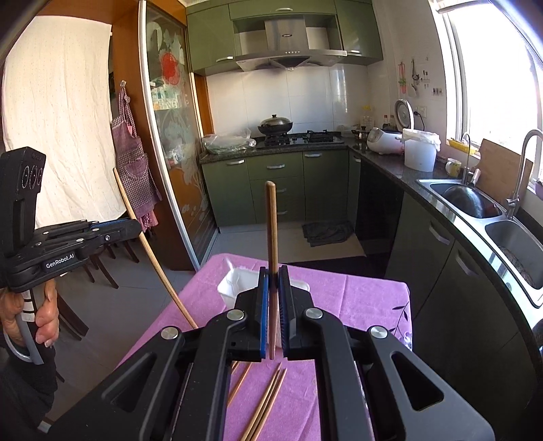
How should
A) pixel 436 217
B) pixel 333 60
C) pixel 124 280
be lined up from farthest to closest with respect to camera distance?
pixel 124 280 > pixel 333 60 > pixel 436 217

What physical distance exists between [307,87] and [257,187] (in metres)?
1.191

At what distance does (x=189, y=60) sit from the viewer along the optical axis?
1334mm

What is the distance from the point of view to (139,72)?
2.688 ft

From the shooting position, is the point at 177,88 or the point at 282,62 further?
the point at 282,62

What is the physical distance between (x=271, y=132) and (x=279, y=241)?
3.234 ft

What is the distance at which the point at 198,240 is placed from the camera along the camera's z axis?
5.396ft

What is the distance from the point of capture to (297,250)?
1753 millimetres

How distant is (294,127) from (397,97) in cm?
111.2

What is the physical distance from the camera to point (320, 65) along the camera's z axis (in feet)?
5.420

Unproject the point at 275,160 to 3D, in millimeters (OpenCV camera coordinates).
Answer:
(47, -519, 1676)

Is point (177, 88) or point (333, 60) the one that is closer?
point (177, 88)

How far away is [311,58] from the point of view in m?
1.387

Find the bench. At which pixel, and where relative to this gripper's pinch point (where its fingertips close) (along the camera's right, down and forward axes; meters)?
(367,299), offset (0.231, 0.143, 0.309)

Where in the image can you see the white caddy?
[238,282]

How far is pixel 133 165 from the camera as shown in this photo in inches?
42.19

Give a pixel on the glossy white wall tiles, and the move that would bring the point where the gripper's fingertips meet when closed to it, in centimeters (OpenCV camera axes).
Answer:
(305, 98), offset (37.1, -132.2, 172.4)

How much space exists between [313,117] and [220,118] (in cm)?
97.3

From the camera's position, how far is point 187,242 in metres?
1.417

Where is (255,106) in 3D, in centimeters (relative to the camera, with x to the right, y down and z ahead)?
(-14.4, -120.9, 190.8)
